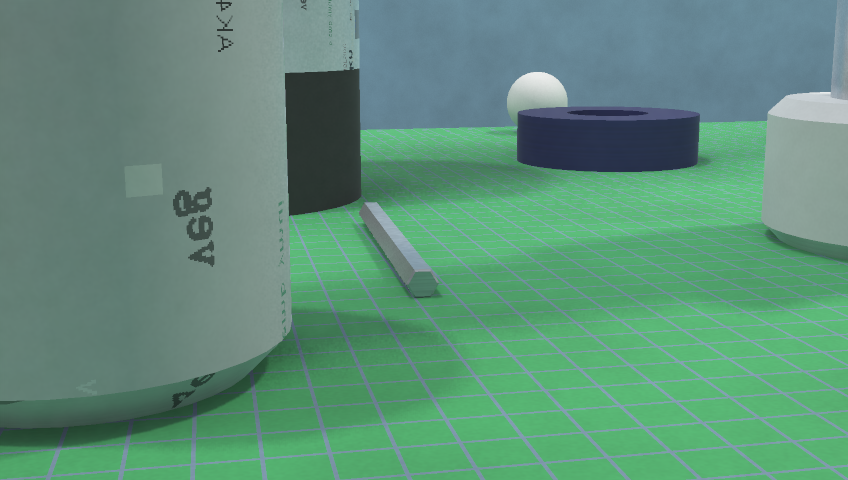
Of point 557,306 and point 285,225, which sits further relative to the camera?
point 557,306

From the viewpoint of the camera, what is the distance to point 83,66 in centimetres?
12.5

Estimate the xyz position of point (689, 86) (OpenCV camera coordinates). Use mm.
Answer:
(235, -136, 927)

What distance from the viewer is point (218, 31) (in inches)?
5.32

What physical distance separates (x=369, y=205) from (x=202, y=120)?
14.4 centimetres

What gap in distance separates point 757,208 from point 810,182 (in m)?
0.07

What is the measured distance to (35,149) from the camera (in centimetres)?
12.5

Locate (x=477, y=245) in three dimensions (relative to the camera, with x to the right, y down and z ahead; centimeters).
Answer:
(1.3, 0.1, 25.5)

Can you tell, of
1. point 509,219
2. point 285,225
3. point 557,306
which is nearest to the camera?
point 285,225

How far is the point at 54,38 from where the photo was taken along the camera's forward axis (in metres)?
0.12

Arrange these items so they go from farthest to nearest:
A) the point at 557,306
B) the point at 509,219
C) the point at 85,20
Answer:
the point at 509,219
the point at 557,306
the point at 85,20

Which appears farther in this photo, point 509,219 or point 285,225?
point 509,219

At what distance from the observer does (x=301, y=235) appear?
0.879 ft

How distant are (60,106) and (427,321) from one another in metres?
0.08

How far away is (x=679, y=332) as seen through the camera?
0.18 metres

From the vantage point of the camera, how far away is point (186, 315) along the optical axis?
0.14m

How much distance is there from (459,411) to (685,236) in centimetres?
13.8

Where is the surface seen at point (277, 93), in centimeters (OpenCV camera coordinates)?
(-2.1, -2.1, 15.1)

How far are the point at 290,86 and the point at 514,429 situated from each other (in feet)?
0.57

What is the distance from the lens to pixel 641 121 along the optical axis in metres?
0.38

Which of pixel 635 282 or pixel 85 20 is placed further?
pixel 635 282

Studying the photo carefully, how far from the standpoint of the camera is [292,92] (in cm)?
29.1
